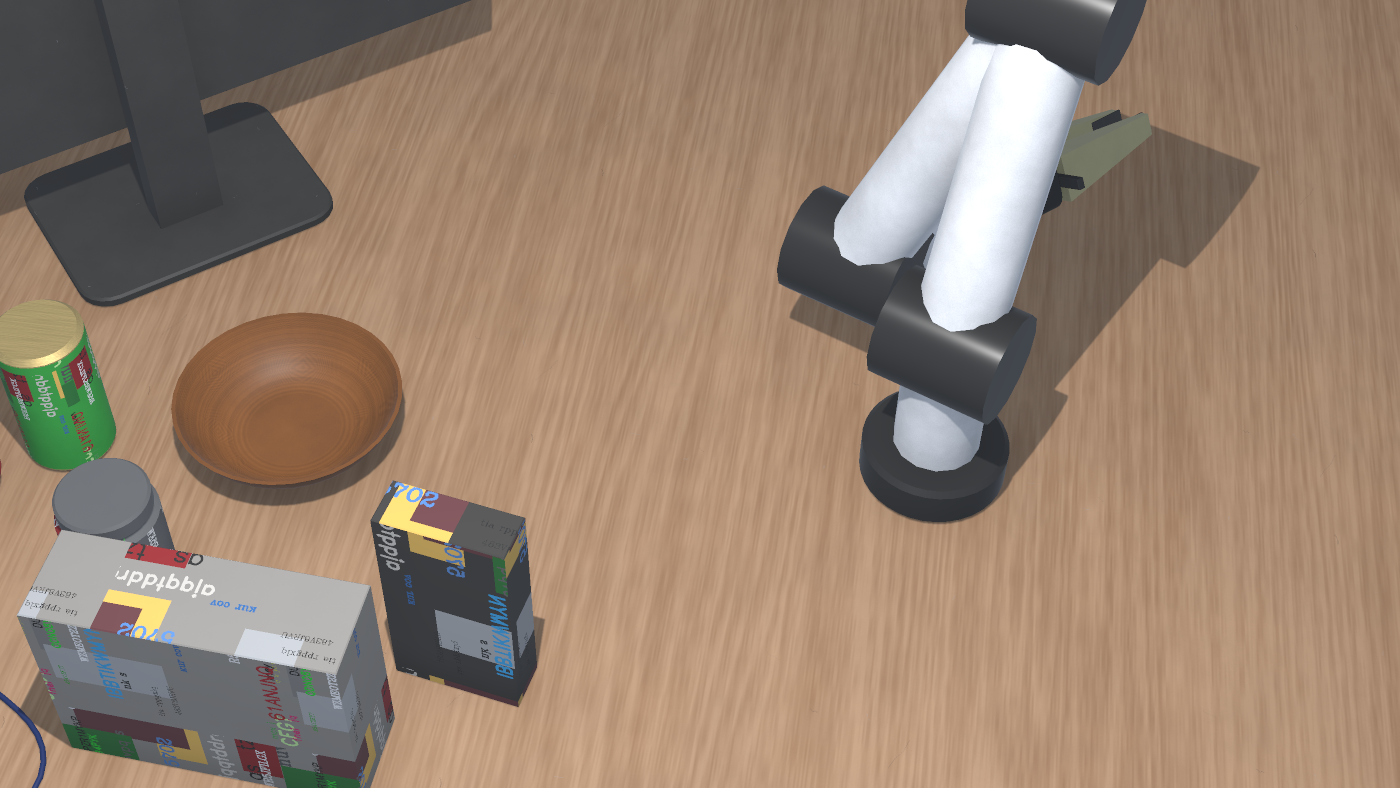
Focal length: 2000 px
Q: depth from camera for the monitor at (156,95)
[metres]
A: 1.55 metres.
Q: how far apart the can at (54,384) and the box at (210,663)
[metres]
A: 0.31 metres.
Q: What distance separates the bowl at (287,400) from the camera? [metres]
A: 1.53 metres.
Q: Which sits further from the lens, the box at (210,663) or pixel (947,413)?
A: Pixel (947,413).
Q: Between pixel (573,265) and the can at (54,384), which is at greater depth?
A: Pixel (573,265).
